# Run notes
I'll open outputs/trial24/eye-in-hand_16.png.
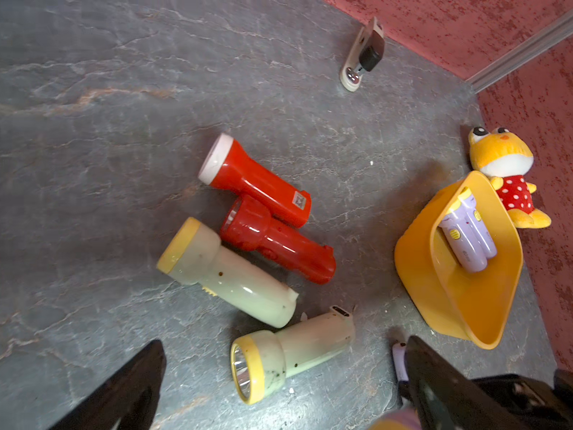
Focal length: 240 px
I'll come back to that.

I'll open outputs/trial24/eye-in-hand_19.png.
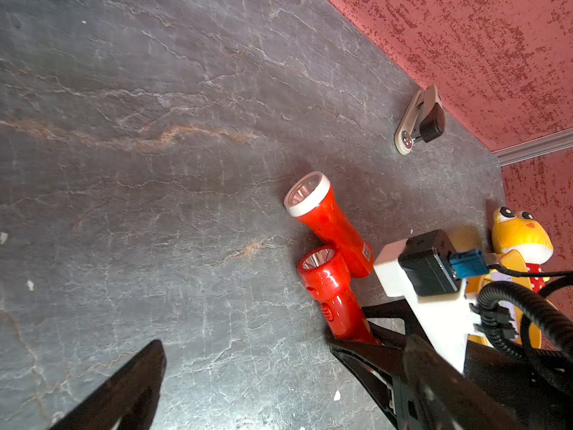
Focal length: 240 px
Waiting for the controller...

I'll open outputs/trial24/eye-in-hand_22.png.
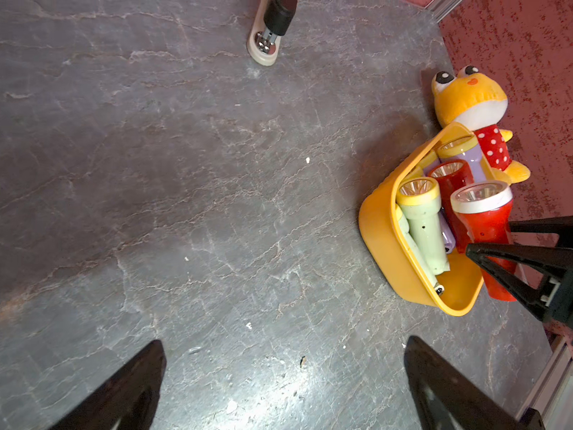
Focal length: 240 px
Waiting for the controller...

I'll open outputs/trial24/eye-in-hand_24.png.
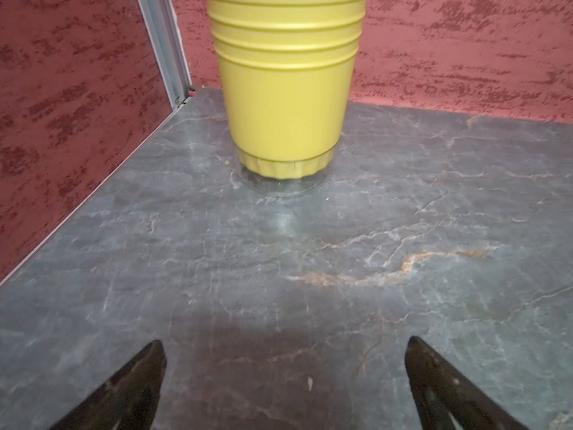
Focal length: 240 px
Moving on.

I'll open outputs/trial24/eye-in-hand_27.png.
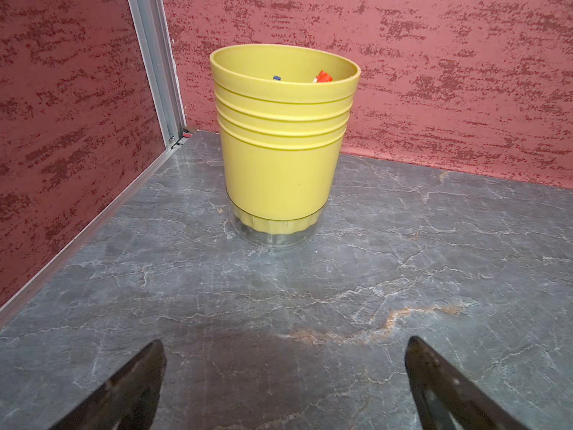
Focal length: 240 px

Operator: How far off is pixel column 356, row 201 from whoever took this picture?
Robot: approx. 326 mm
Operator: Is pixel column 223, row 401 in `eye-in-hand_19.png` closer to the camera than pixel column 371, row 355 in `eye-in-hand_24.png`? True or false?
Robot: false
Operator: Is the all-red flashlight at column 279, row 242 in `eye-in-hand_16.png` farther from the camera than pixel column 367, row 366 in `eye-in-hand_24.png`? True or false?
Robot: true
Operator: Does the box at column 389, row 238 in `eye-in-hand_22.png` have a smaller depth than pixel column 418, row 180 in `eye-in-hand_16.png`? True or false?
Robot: true
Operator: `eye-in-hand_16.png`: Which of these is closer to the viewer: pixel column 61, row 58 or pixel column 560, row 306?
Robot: pixel column 61, row 58
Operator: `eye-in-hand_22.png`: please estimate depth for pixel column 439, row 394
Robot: approx. 77 mm
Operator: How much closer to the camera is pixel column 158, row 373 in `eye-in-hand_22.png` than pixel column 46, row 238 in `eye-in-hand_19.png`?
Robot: 57 mm
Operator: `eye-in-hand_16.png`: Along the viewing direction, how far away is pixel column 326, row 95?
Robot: approx. 364 mm
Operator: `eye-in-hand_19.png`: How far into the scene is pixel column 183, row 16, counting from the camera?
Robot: approx. 219 mm
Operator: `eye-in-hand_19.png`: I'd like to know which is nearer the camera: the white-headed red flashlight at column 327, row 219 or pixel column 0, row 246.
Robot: pixel column 0, row 246
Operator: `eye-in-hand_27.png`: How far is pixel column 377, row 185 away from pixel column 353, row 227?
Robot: approx. 102 mm
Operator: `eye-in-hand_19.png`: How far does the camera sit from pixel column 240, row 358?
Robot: approx. 200 mm
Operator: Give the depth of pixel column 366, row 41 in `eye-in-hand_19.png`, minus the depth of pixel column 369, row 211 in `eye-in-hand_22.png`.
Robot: 105 mm
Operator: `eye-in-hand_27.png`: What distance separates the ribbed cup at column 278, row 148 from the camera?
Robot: approx. 175 mm
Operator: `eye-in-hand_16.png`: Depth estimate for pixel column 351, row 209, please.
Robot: approx. 331 mm
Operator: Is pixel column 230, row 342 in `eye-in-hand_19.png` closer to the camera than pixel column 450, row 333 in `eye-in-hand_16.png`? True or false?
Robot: true
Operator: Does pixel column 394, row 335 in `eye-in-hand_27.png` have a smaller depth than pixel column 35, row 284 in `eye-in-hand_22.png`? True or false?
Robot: false
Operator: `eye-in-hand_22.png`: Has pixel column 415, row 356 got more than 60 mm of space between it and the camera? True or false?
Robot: true
